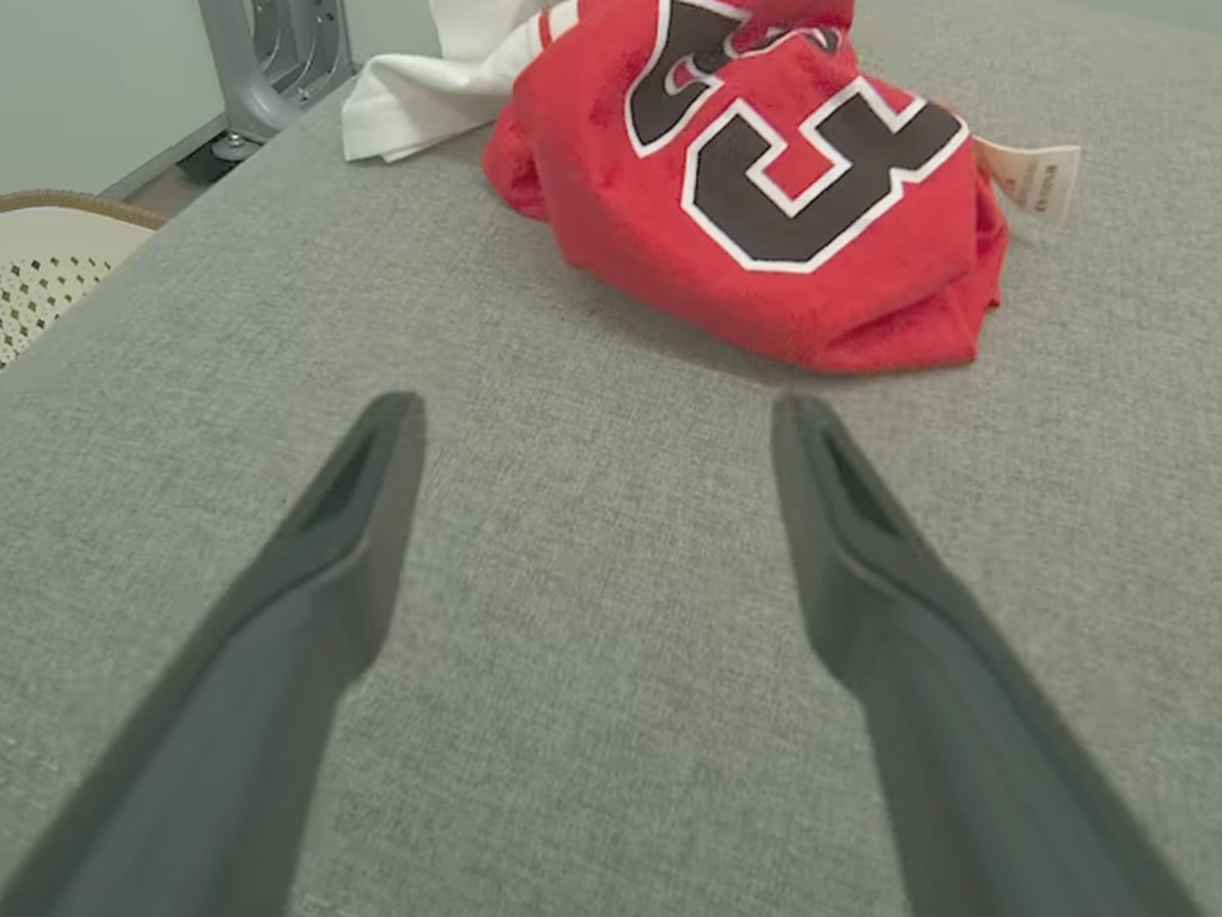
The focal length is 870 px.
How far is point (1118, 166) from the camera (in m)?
0.284
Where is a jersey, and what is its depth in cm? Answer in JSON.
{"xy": [748, 210], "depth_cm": 20.8}
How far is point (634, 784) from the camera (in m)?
0.158
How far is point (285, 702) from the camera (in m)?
0.068
